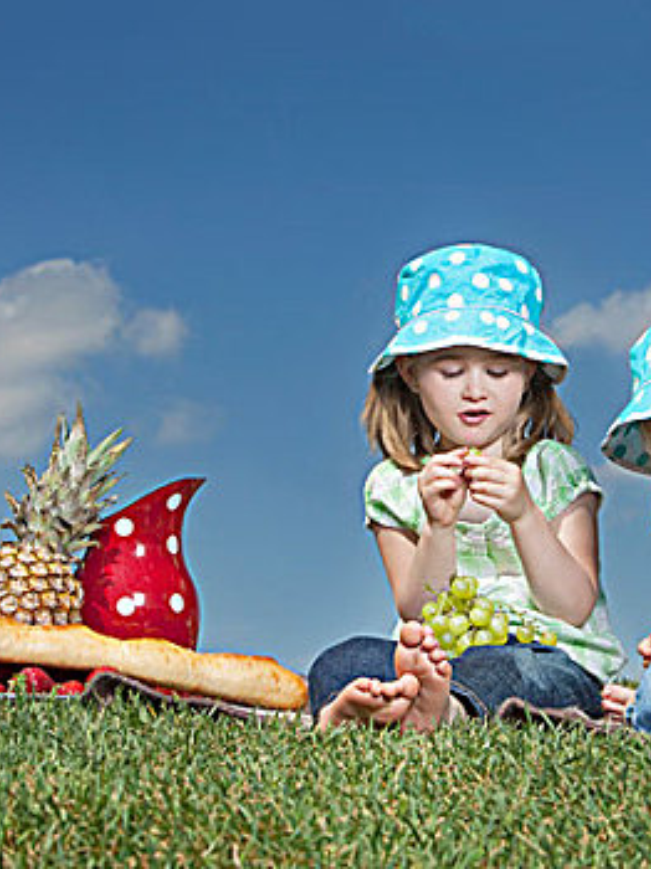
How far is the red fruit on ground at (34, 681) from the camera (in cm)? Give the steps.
Edges: (7, 681), (56, 684)
Physical span: about 19.5 cm
Apparent span = sqrt((56 - 7)^2 + (684 - 681)^2) = 49 px
Focal length: about 1360 px
Depth = focal length * physical span / apparent span = 1360 * 19.5 / 49 = 541.2 cm
